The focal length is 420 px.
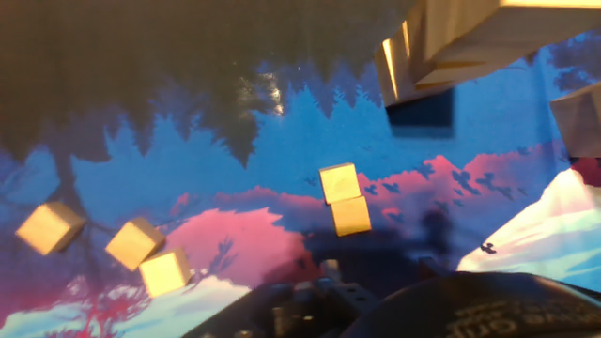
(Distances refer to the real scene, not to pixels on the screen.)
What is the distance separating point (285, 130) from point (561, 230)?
0.278 m

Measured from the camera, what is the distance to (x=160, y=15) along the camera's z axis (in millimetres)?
383

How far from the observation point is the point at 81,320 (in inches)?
15.04

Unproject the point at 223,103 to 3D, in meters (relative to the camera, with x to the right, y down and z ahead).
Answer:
(-0.076, -0.061, 0.387)

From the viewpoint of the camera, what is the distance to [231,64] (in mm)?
387

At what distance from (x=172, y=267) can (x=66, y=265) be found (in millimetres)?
105

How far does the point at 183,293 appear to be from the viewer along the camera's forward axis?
0.387 m

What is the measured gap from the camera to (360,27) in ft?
1.283

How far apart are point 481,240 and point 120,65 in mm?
368

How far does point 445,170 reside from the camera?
39.8 centimetres

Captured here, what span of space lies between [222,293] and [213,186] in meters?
0.098

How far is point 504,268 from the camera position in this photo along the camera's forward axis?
40.3 centimetres

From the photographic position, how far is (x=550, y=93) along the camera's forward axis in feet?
1.319

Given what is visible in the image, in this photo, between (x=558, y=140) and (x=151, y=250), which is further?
(x=558, y=140)

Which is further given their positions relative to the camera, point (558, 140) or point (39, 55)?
point (558, 140)

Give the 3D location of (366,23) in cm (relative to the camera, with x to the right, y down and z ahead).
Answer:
(5.5, -13.5, 39.1)

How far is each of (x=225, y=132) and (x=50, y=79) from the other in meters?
0.162

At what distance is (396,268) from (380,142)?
0.391ft

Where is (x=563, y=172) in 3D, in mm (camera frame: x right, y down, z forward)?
(244, 1, 404)

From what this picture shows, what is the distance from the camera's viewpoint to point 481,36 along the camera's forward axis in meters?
0.198

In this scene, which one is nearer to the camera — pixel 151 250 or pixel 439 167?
pixel 151 250
